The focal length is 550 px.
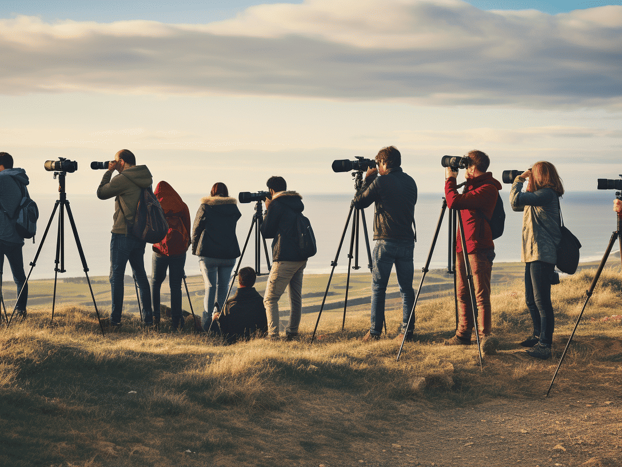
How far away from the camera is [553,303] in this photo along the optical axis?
33.3 ft

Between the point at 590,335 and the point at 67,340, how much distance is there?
6534 mm

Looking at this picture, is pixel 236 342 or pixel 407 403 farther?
pixel 236 342

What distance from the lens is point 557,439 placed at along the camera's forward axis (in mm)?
4365

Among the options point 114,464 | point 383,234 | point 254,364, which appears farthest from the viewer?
point 383,234

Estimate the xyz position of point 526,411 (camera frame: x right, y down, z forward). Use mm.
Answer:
(1988, 1635, 5040)

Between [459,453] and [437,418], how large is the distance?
755 mm

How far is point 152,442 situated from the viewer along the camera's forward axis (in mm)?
4026

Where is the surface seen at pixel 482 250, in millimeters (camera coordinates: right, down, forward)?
(2043, 201, 6547)

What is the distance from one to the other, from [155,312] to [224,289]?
3.49 ft

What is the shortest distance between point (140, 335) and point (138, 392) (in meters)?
2.65

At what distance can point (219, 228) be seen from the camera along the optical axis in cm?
780

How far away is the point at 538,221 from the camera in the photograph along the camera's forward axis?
6.19 metres

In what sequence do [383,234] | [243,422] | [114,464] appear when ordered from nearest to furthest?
[114,464] → [243,422] → [383,234]

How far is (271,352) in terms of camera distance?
609cm

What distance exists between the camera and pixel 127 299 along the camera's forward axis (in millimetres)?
47059

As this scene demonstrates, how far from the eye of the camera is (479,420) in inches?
191

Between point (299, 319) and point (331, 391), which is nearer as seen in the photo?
point (331, 391)

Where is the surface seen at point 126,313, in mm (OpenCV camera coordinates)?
(-3223, 1406, 9835)

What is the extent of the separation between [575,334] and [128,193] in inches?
247

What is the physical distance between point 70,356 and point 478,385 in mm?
4110

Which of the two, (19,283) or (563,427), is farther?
(19,283)

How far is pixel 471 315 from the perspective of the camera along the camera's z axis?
22.6 feet
